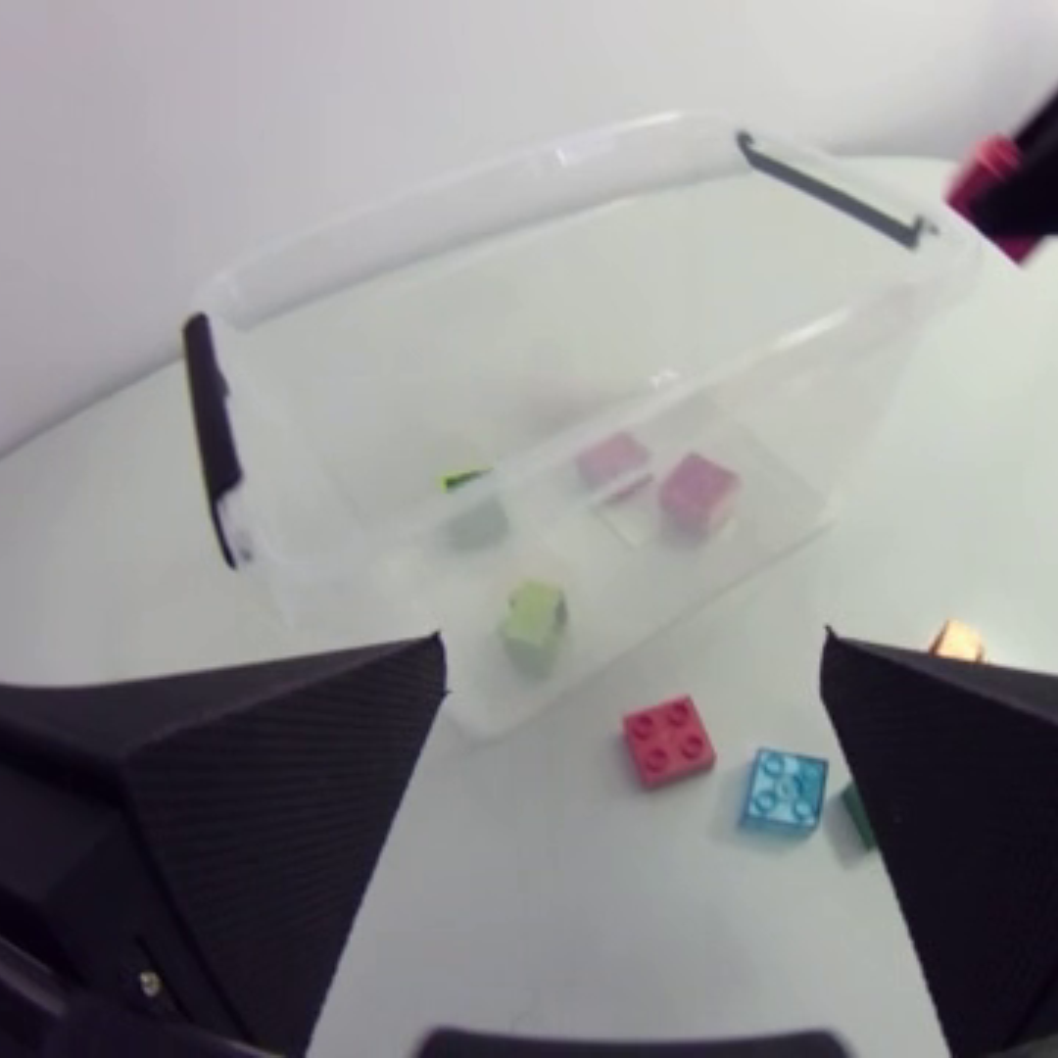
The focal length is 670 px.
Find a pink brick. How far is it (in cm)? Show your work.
Position in the image: (668, 739)
Endpoints: (630, 754), (703, 730)
Size in the image = sqrt((703 - 630)^2 + (754 - 730)^2) = 77 px
Real size ≈ 3.2 cm
Distance = focal length * real size / size in the image = 670 * 3.2 / 77 = 27.8 cm
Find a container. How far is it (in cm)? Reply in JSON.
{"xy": [545, 377], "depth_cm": 36.3}
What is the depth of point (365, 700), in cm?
7.9
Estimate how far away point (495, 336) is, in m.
0.329
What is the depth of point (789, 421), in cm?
24.0
